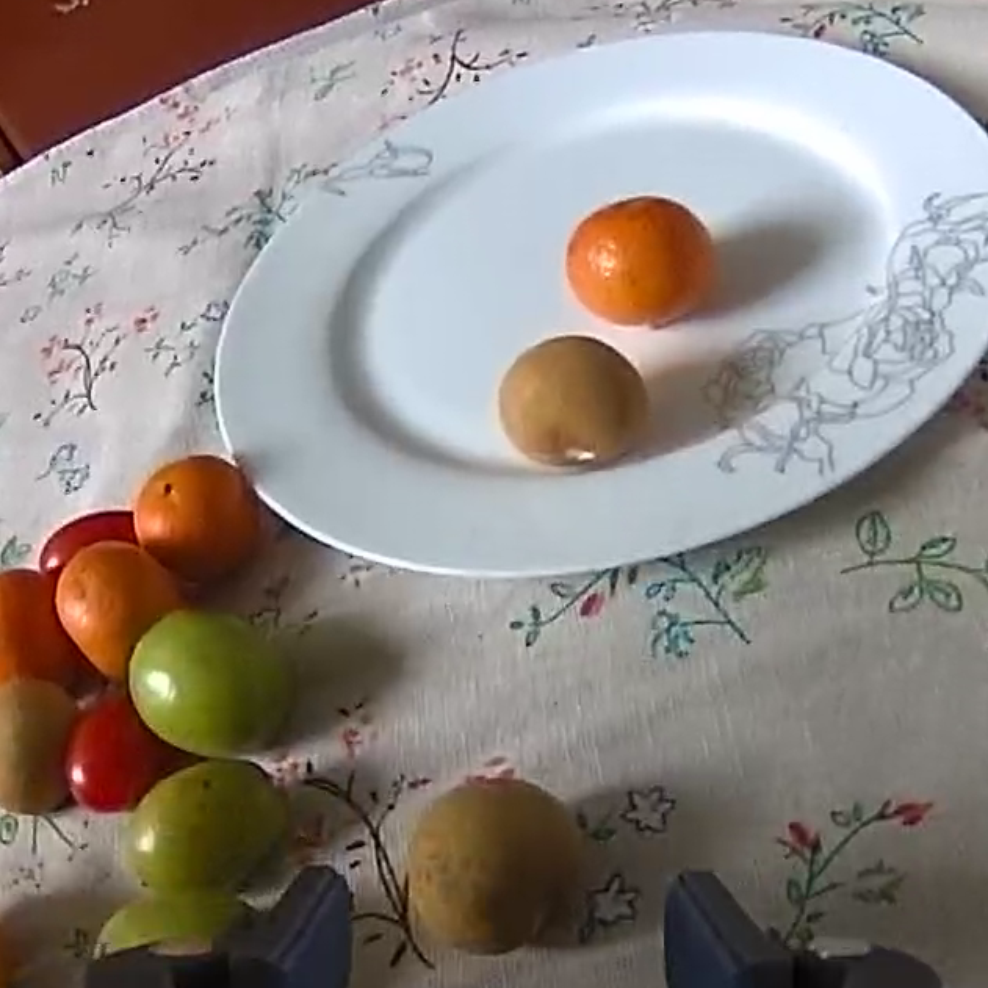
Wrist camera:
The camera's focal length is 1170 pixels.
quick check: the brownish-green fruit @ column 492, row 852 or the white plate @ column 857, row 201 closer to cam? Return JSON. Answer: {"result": "brownish-green fruit"}
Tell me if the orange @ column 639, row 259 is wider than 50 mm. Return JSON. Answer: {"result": false}
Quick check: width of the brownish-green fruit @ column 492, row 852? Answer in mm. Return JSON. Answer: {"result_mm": 28}
